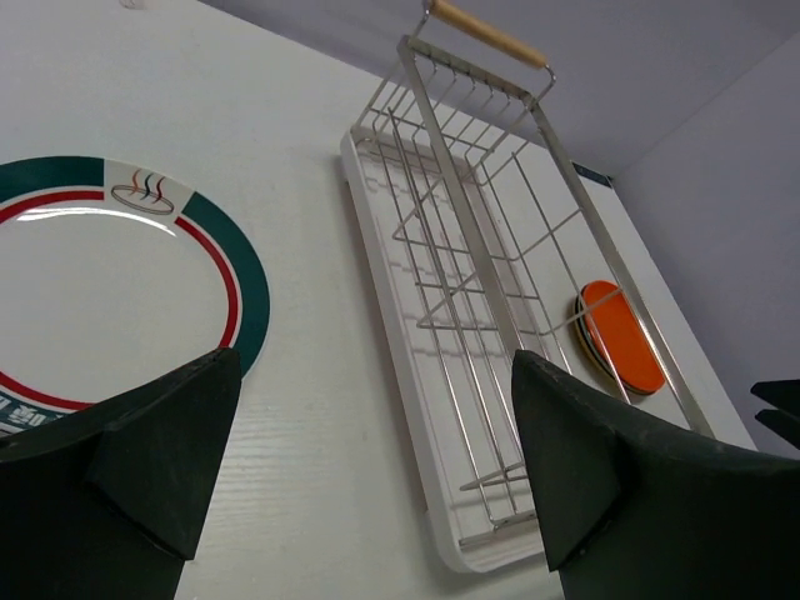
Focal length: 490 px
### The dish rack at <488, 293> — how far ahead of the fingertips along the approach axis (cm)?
13 centimetres

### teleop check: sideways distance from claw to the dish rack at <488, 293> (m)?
right: 0.07 metres

